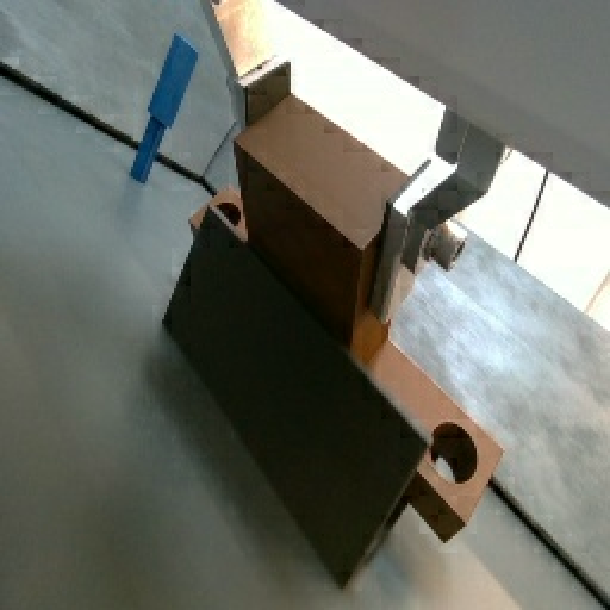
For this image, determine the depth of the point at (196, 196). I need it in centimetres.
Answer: 43.7cm
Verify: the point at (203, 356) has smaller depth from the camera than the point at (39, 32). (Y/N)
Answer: Y
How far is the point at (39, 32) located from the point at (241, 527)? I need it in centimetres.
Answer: 38.9cm
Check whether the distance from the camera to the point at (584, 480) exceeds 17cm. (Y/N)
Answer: Y
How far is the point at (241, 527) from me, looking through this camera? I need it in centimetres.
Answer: 11.8cm
